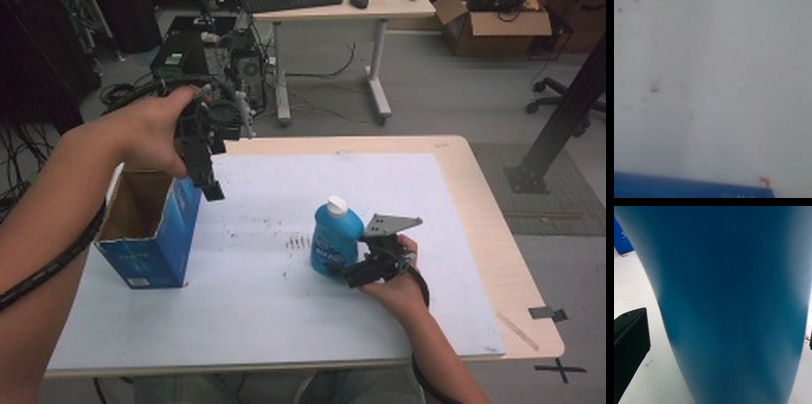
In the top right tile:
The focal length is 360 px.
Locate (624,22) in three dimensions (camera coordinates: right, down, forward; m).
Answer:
(-0.079, -0.068, 0.317)

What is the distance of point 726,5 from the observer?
315mm

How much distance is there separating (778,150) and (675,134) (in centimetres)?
9.7

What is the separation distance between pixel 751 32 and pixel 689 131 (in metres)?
0.106

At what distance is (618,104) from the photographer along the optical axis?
32.9 cm

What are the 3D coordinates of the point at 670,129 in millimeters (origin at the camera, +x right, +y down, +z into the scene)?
(-40, 29, 333)

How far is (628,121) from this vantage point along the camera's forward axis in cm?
33.2

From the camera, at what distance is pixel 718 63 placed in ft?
1.061

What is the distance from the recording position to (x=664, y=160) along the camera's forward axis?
338 mm

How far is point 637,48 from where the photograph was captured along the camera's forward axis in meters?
0.320

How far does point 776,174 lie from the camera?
342mm

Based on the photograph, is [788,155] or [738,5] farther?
[788,155]

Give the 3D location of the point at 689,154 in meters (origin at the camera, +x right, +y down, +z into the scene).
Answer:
(-0.023, 0.052, 0.338)

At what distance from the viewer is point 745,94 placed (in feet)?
1.078

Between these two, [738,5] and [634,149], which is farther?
[634,149]

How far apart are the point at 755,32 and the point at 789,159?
122mm

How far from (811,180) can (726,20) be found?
0.169 meters

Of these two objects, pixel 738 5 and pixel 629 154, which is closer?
pixel 738 5

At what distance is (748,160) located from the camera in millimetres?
339

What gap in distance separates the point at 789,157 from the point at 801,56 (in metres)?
0.094

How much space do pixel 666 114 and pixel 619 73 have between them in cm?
5.6
